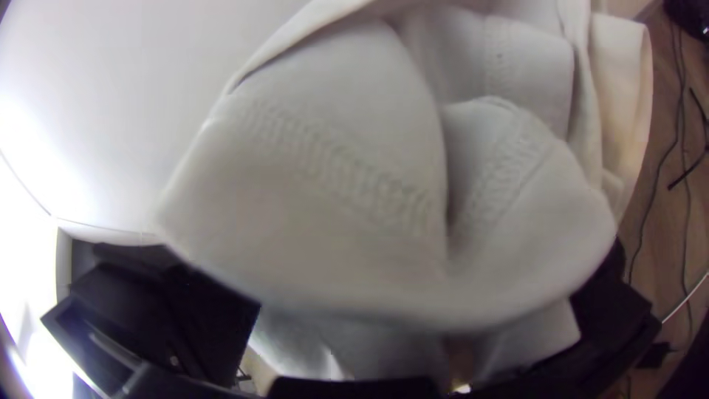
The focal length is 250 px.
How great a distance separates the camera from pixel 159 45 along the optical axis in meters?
0.31

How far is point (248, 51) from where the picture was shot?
15.60 inches

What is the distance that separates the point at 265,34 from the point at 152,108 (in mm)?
316

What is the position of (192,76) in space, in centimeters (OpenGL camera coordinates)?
(-31.8, 18.1, -39.7)

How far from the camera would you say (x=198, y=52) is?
1.176 ft

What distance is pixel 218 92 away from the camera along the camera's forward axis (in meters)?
0.46

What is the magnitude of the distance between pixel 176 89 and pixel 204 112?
9.3cm

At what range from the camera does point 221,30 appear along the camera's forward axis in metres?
0.34

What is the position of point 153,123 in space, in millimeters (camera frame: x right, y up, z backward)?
(-479, 108, -457)

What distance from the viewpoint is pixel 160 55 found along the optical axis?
0.33 metres

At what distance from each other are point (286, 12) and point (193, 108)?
29.7 cm

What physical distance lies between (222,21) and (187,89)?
17.7 cm

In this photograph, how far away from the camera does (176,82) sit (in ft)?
1.29

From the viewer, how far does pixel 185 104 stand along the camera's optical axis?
450 mm

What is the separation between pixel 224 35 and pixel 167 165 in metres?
0.47

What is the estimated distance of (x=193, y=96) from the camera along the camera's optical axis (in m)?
0.44

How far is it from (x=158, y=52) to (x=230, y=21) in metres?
0.15

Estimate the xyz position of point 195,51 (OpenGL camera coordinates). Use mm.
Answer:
(-288, 213, -355)
